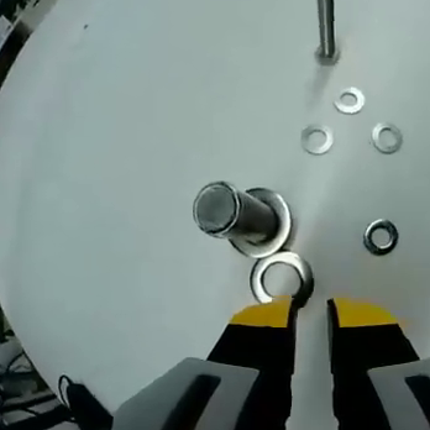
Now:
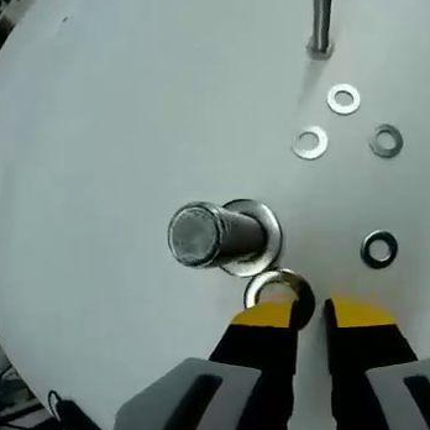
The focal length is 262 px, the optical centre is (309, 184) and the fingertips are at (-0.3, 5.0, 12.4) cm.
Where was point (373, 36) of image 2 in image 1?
[376, 42]
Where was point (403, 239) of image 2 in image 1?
[403, 228]
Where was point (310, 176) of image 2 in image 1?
[318, 169]
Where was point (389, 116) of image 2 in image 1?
[391, 116]
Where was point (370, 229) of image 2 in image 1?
[372, 218]
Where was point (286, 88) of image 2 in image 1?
[296, 91]
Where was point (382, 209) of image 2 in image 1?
[384, 201]
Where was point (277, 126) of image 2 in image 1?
[285, 125]
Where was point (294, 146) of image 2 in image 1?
[303, 142]
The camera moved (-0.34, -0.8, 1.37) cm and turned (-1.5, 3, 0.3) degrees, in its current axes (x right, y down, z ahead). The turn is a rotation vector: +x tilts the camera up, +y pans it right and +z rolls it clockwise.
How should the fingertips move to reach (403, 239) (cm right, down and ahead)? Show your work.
Match in image 1: (403, 228)
Lens distortion: small
Without the rotation = (403, 228) rotated by (1.5, -3, -0.3) degrees = (388, 220)
Shift in y = 220 − 239 = -19 px
Pixels from centre = 220 − 184 = 36 px
Depth = (focal length × move down − pixels from centre × move ahead) ÷ shift = (262 × (-0.8) − 36 × 1.37) ÷ (-19) = (-209.6 − 49.32) ÷ (-19) = -258.92 ÷ (-19) = 13.6 cm
Right of the camera ≈ 5.2 cm
Down from the camera ≈ 3.0 cm
From the fingertips = (right, down, depth) − fingertips = (5.2, 3.0, 13.6) − (-0.3, 5.0, 12.4) = (5.5, -2.0, 1.2) cm
Between the fingers? no
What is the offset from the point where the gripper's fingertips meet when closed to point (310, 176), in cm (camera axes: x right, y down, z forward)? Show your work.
Match in image 1: (318, 169)
Lens distortion: small
Without the rotation = (318, 169) rotated by (1.5, -3, -0.3) degrees = (304, 162)
Shift in y = 162 − 176 = -14 px
Pixels from centre = 162 − 184 = -22 px
Depth = (focal length × move down − pixels from centre × move ahead) ÷ shift = (262 × (-0.8) − (-22) × 1.37) ÷ (-14) = (-209.6 − (-30.14)) ÷ (-14) = -179.46 ÷ (-14) = 12.8 cm
Right of the camera = (x − centre x) × depth ÷ focal length = (310 − 309) × 12.8 ÷ 262 = 0.0 cm
Down from the camera = (y − centre y) × depth ÷ focal length = (176 − 184) × 12.8 ÷ 262 = -0.4 cm
From the fingertips = (right, down, depth) − fingertips = (0.0, -0.4, 12.8) − (-0.3, 5.0, 12.4) = (0.3, -5.4, 0.4) cm
Between the fingers? no
